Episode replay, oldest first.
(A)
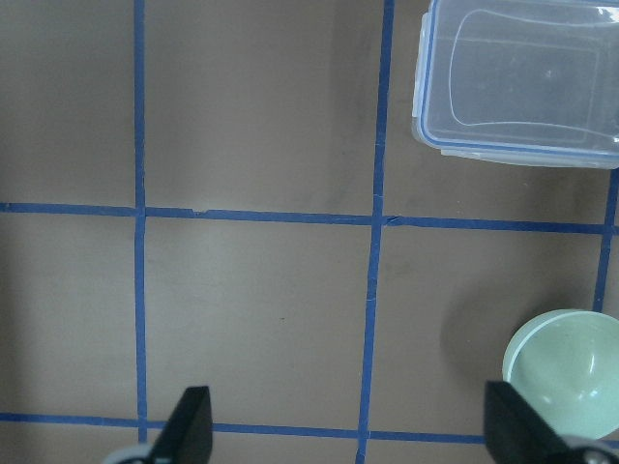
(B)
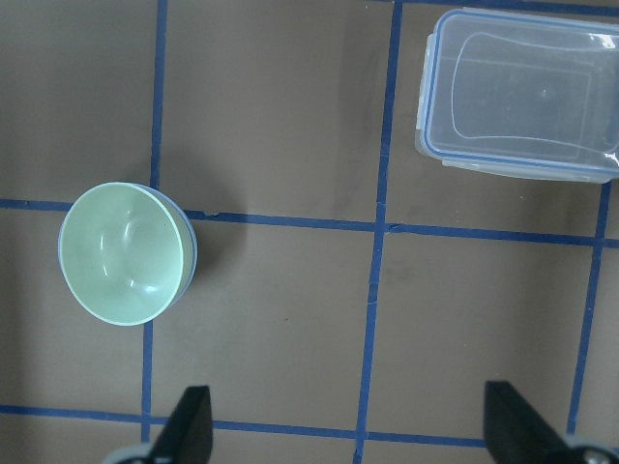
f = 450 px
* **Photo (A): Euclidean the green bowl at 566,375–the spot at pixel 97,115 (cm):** 55.9
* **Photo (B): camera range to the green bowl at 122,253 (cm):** 48.5
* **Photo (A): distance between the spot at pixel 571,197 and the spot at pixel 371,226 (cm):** 20.5
